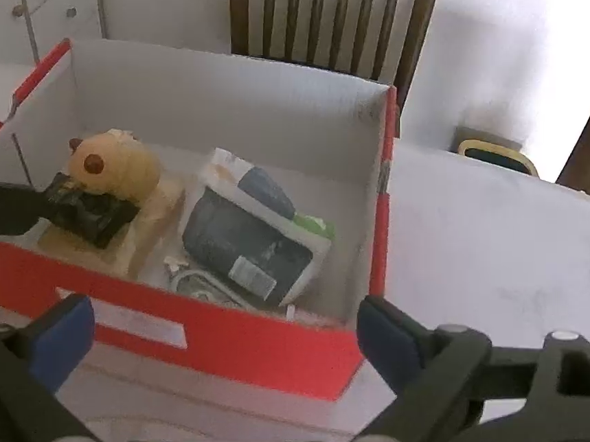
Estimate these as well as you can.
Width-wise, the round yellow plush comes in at 44 mm.
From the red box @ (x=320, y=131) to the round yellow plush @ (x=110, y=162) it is 173 mm.
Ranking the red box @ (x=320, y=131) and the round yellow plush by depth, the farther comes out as the red box.
